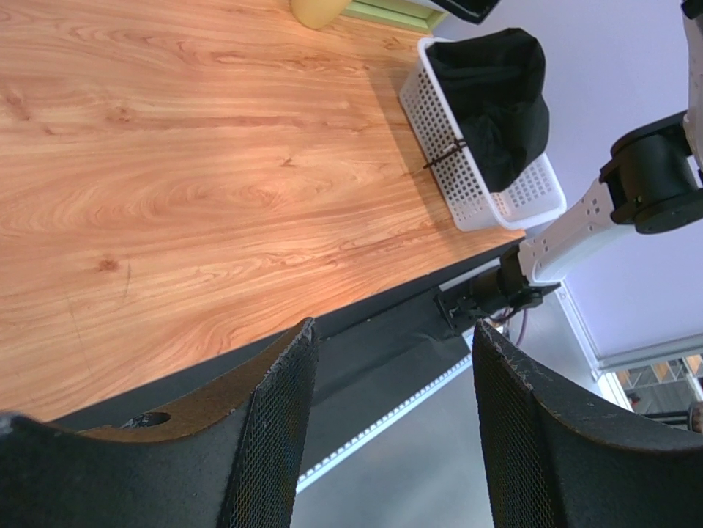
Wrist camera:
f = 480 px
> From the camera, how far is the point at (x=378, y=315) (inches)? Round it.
25 inches.
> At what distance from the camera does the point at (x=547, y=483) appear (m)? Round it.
The point at (x=547, y=483) sits about 0.07 metres away.
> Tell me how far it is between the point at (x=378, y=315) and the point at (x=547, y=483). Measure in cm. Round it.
57 centimetres
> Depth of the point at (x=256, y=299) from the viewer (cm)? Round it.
Somewhere near 55 centimetres.
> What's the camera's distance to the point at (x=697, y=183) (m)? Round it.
Its depth is about 0.41 metres.
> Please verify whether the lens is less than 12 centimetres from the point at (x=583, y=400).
Yes
